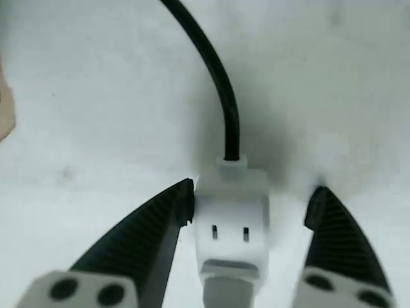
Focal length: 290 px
the two-slot outlet socket seen at (230,221) camera range: 4.2 in
depth at the point at (262,197): 4.1 in
closer to viewer the point at (344,74) vs the point at (86,213): the point at (344,74)
